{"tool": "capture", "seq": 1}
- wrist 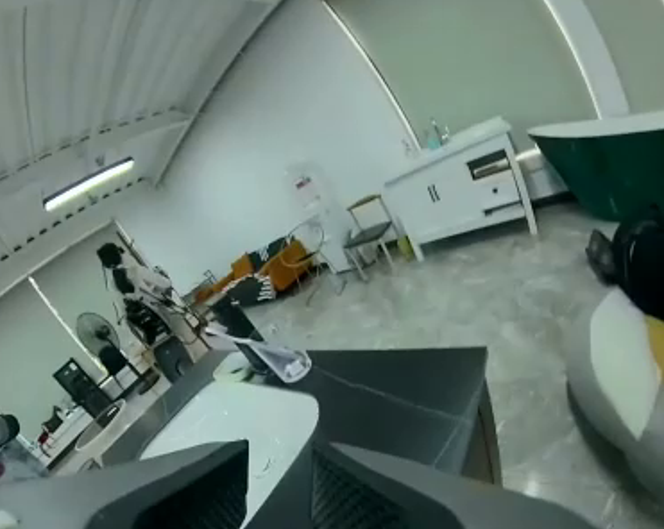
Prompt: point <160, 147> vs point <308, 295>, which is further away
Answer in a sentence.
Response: Between point <160, 147> and point <308, 295>, the more distant from the lens is point <160, 147>.

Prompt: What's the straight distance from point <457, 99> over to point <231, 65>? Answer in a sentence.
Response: A straight line from point <457, 99> to point <231, 65> would be 2.2 metres long.

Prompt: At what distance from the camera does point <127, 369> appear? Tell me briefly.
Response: Point <127, 369> is at a depth of 3.1 metres.

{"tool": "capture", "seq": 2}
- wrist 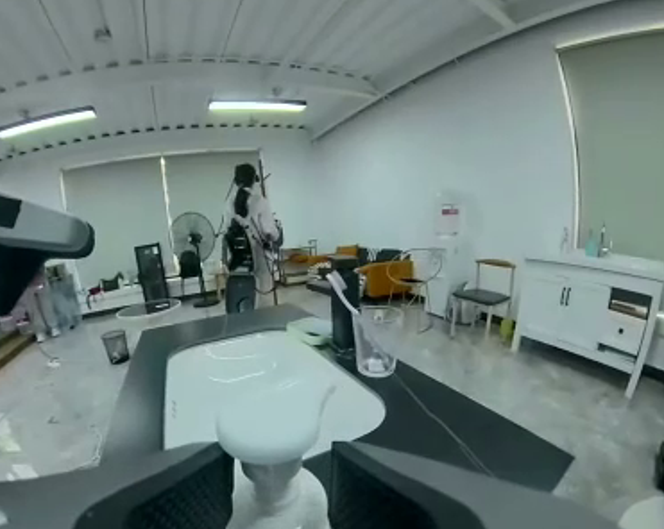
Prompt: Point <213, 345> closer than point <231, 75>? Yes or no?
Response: Yes.

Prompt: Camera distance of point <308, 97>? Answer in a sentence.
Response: From where the picture was taken, point <308, 97> is about 3.5 metres away.

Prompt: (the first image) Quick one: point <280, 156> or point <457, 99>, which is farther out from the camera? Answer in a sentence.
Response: Out of point <457, 99> and point <280, 156>, the one further from the camera is point <280, 156>.

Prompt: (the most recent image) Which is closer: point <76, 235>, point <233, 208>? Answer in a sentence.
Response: Measured from the camera, the closer of point <76, 235> and point <233, 208> is point <76, 235>.

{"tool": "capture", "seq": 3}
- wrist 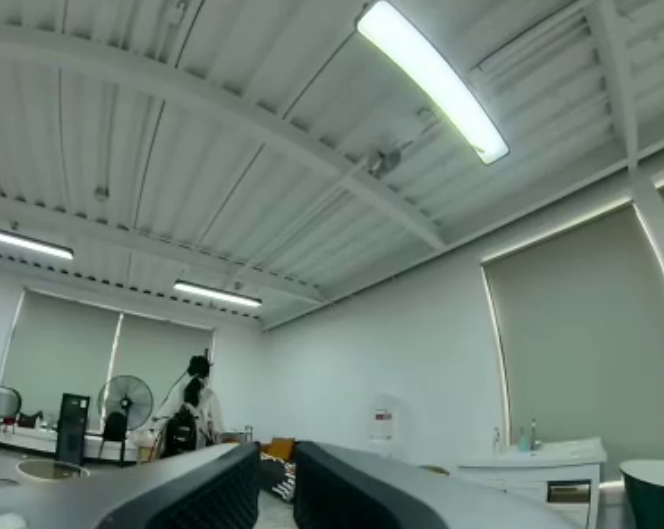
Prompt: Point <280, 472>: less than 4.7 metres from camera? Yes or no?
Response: Yes.

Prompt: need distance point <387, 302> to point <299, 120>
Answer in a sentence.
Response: Measured point to point, point <387, 302> and point <299, 120> are 2.2 metres apart.

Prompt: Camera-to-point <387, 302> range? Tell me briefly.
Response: Point <387, 302> appears at a camera distance of 3.1 metres.

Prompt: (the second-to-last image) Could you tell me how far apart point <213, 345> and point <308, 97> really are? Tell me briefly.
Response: The 3D distance between point <213, 345> and point <308, 97> comes to 3.8 metres.

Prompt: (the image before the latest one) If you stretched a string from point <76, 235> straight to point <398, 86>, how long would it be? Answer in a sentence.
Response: A string stretched from point <76, 235> to point <398, 86> would measure 3.5 metres.

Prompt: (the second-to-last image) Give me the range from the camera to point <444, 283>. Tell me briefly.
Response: Point <444, 283> is at a depth of 2.6 metres.

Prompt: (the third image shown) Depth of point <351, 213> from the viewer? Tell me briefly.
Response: The picture puts point <351, 213> at a depth of 2.5 metres.

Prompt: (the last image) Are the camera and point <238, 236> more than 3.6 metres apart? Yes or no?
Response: No.

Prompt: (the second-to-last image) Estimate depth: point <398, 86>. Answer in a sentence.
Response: Relative to the camera, point <398, 86> sits at a depth of 2.9 metres.

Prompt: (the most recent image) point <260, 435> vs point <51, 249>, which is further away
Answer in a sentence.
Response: Given point <260, 435> and point <51, 249>, the farther one from the lens is point <260, 435>.

